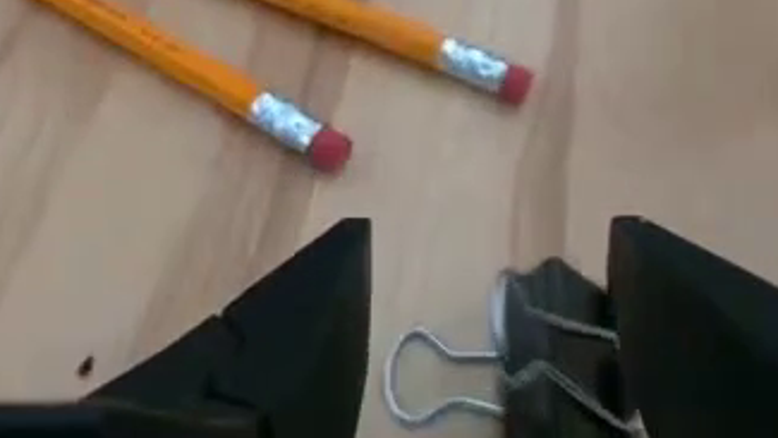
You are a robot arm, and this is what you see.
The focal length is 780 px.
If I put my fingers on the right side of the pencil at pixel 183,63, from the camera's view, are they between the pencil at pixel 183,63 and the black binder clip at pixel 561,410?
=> yes
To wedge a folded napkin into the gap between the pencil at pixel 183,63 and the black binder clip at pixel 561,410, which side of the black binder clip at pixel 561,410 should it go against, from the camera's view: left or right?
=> left
